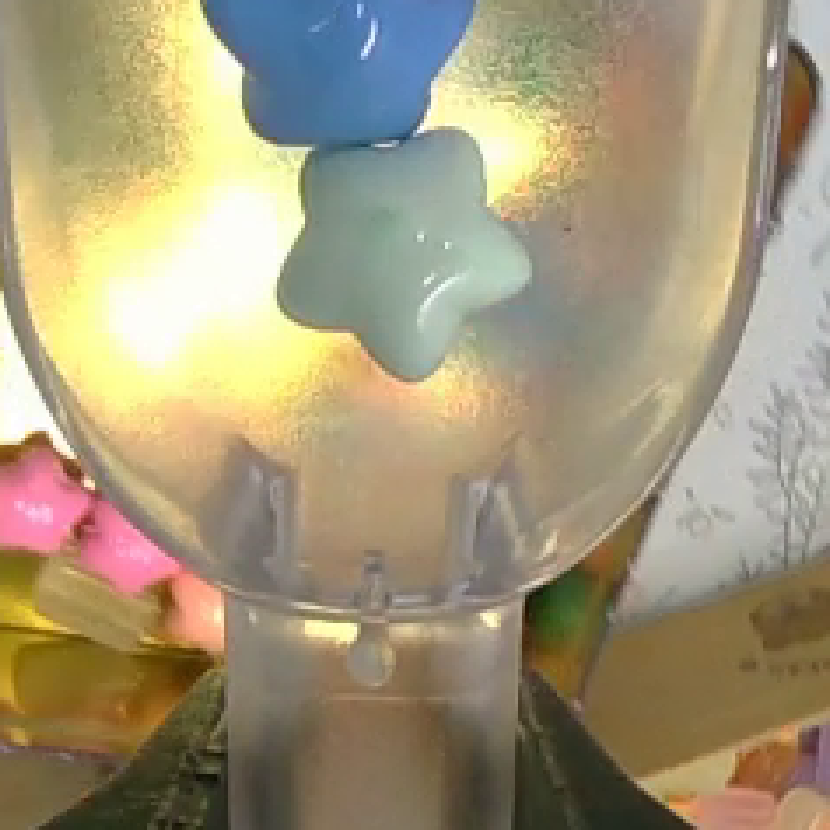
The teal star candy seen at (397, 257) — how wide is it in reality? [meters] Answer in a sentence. The real-world width of the teal star candy seen at (397, 257) is close to 0.016m.
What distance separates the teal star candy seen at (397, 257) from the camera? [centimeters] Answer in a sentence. Measured from the camera, the teal star candy seen at (397, 257) is 9.5cm away.
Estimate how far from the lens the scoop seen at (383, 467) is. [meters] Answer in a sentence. The estimated depth of the scoop seen at (383, 467) from the camera is 0.103m.
